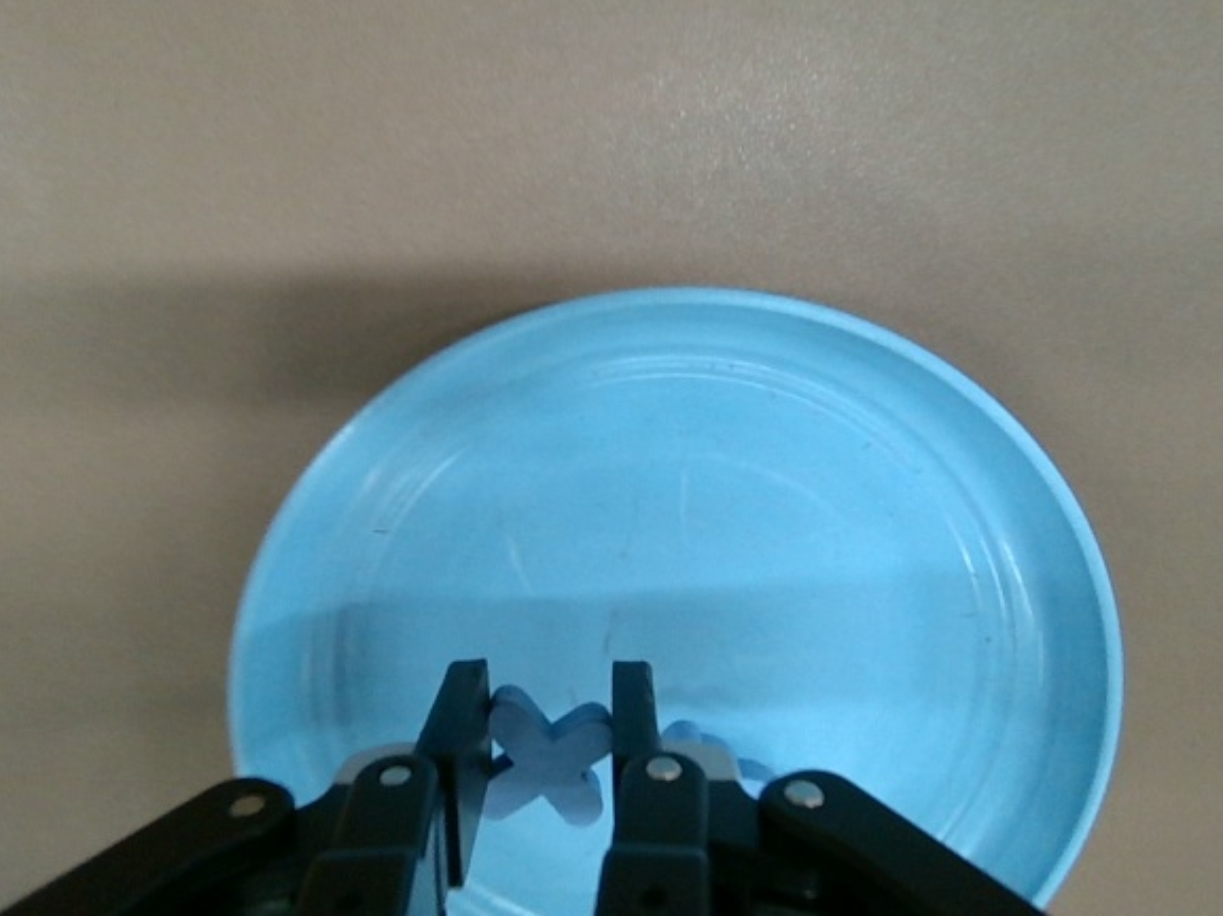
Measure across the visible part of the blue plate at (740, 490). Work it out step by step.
True size ~ 17.9 cm
Edge pixels: (281, 512), (1117, 628)
Size in pixels = sqrt((1117 - 281)**2 + (628 - 512)**2) = 844 px
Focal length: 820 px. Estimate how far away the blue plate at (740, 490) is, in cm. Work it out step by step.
Depth = focal length * true size / size in pixels = 820 * 17.9 / 844 = 17.4 cm
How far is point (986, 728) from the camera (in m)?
0.198
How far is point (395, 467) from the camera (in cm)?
18.0
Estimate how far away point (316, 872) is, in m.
0.090
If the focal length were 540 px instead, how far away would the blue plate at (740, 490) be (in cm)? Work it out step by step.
Depth = focal length * true size / size in pixels = 540 * 17.9 / 844 = 11.5 cm
